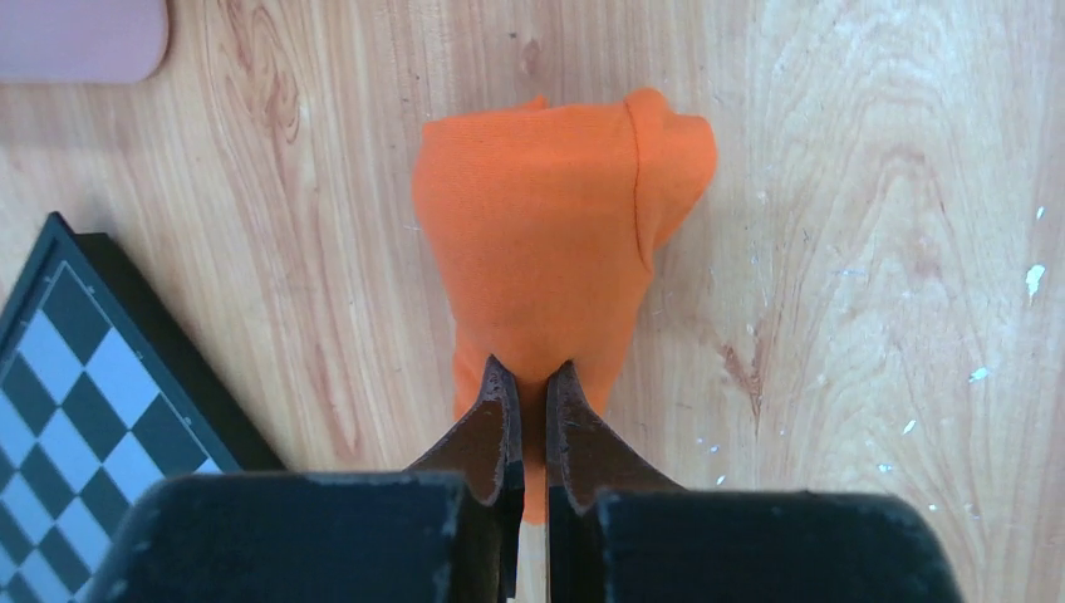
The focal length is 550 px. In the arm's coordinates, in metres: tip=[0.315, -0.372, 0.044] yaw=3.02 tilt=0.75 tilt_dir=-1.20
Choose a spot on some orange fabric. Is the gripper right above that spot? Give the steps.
Orange fabric: pixel (560, 189)
Where the gripper would land: (575, 339)
Offset right in the image ≈ 0.015 m (measured parallel to the ground, though from here the point appears left of the landing spot)
Offset up in the image ≈ 0.049 m
Image right, in the arm's axes = (cos(yaw), sin(yaw)) = (cos(3.02), sin(3.02)) = (-0.993, 0.121)
Image up, in the arm's axes = (-sin(yaw), cos(yaw)) = (-0.121, -0.993)
Move = offset right × image right + offset up × image up = 0.015 × (-0.993, 0.121) + 0.049 × (-0.121, -0.993) = (-0.021, -0.047) m
Goal = tip + move = (0.315, -0.372) + (-0.021, -0.047) = (0.294, -0.419) m
Distance to move = √((-0.021)² + (-0.047)²) = 0.051 m
Lined up (within 0.02 m)? 0.051 ≥ 0.02, so no
